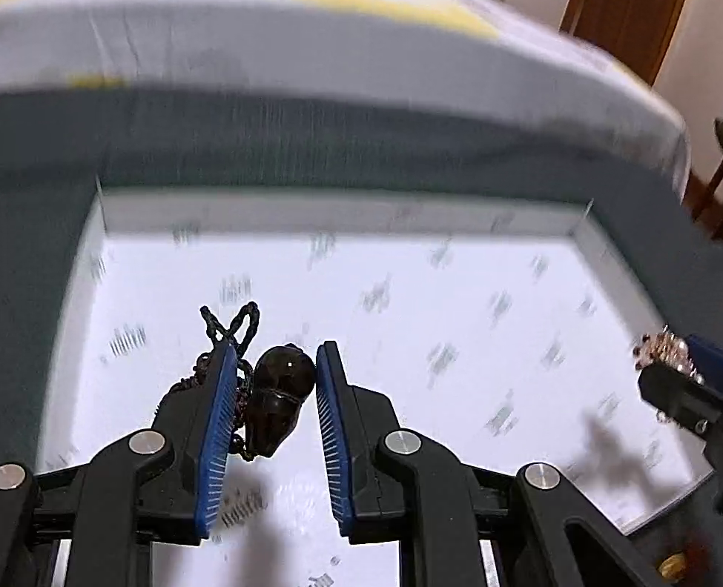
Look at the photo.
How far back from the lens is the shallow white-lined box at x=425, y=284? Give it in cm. around 25.7 centimeters
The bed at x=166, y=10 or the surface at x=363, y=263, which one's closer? the surface at x=363, y=263
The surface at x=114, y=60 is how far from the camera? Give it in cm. around 36.2 centimeters
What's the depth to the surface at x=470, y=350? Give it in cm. around 23.3 centimeters
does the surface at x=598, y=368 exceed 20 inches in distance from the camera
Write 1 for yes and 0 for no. 0
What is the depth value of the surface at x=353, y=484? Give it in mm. around 75 millimeters
